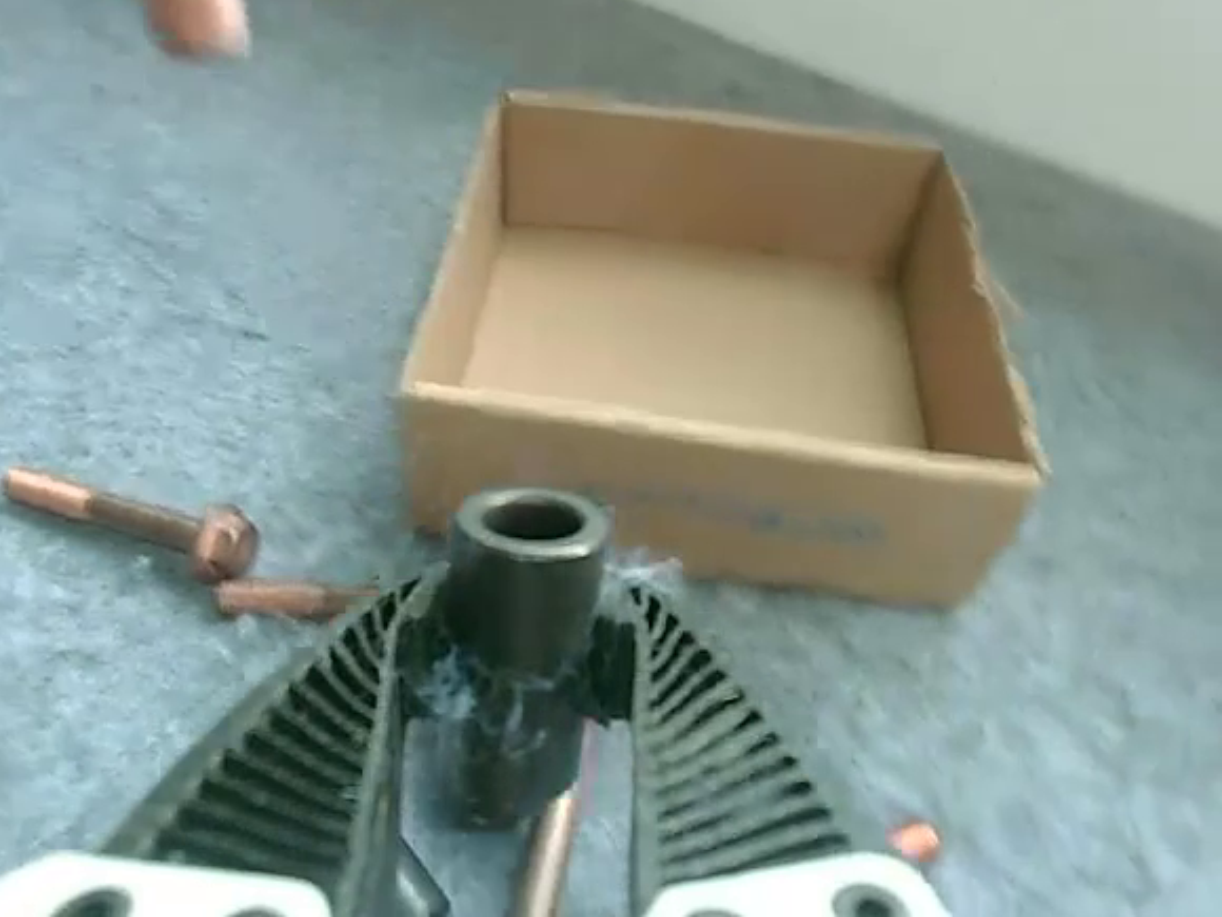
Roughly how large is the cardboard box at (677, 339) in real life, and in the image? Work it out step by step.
True size ≈ 15.8 cm
Endpoints: (428, 302), (1022, 392)
Size in pixels = √((1022 − 428)² + (392 − 302)²) = 601 px
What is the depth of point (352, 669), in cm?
10.1
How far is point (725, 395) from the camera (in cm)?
31.0
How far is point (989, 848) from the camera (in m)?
0.218
